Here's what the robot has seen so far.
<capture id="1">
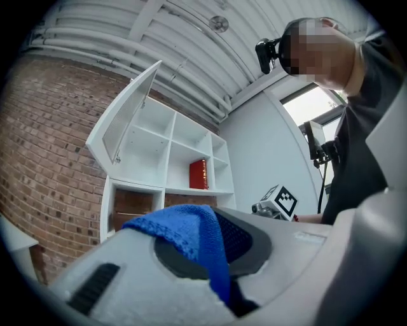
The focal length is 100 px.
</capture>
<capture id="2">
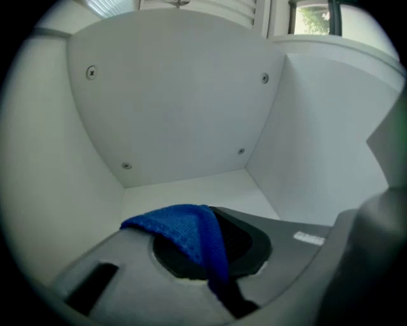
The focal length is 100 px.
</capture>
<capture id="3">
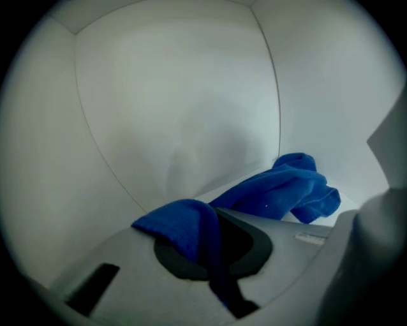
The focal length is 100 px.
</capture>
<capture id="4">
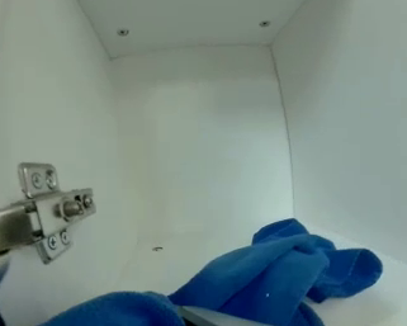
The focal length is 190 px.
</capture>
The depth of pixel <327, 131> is 25.3 cm.
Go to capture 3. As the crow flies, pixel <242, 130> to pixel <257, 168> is 8.7 cm.
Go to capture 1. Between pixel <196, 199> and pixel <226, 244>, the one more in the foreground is pixel <226, 244>.
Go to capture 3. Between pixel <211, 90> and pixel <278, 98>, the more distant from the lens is pixel <278, 98>.
